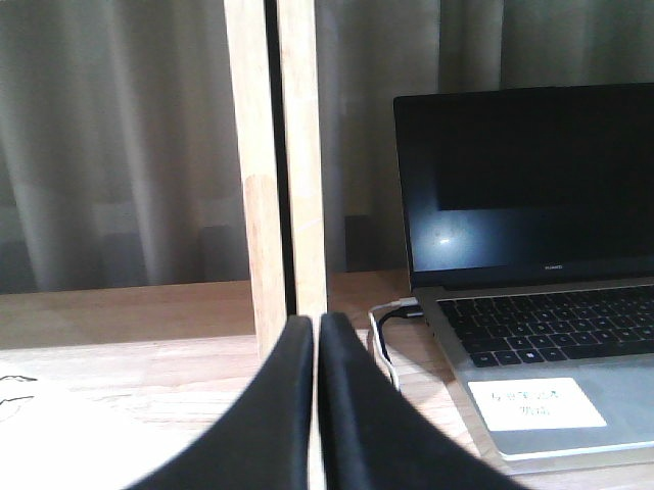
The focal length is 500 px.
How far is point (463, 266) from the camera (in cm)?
52.2
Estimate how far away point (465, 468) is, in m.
0.059
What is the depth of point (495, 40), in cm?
57.9
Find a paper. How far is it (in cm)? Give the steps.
Position in the image: (514, 403)
Endpoints: (478, 406), (589, 401)
Span in pixels = sqrt((589 - 478)^2 + (406 - 401)^2) = 111 px
True span ≈ 7.8 cm
Distance = focal length * true span / span in pixels = 500 * 7.8 / 111 = 35.1 cm
